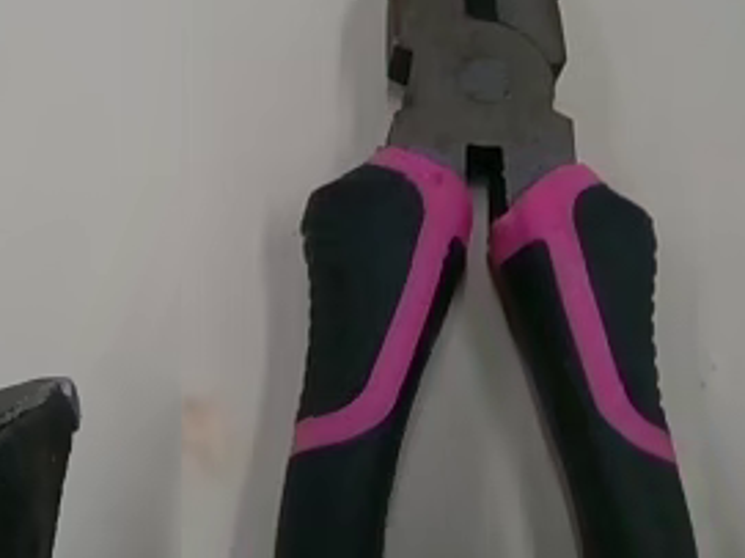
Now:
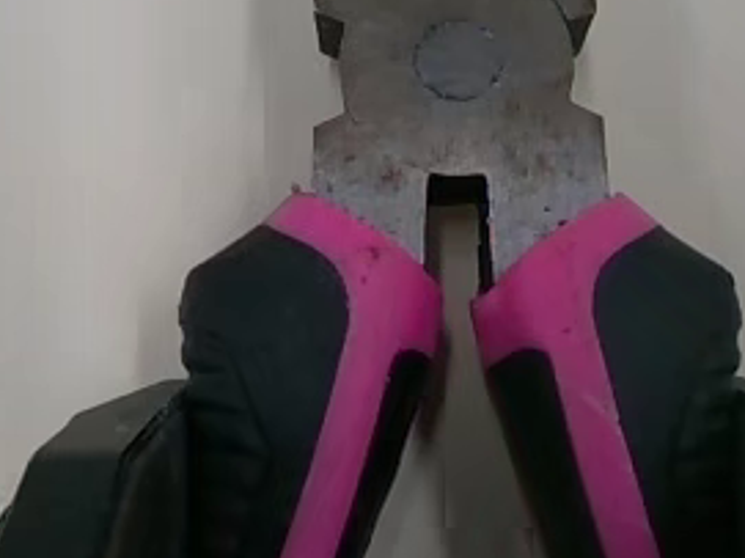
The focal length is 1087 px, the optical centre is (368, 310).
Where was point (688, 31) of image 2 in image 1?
out of view
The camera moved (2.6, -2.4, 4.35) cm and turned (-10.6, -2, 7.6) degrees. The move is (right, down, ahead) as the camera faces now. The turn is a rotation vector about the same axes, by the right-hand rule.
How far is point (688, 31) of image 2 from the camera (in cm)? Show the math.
In image 1: out of view, so can't triangulate
Depth ~ 11.6 cm
